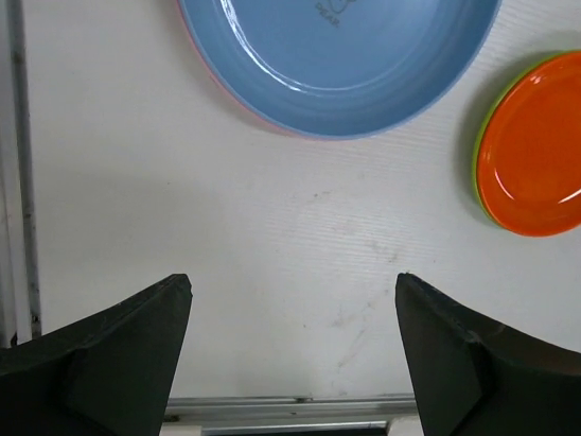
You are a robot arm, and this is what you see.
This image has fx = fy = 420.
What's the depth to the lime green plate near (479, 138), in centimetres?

31.6 centimetres

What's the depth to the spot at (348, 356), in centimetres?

39.9 centimetres

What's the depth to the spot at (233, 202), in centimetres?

31.7 centimetres

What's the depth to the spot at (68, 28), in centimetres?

25.6 centimetres

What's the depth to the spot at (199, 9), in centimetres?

24.6 centimetres

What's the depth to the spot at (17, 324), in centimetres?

34.4 centimetres

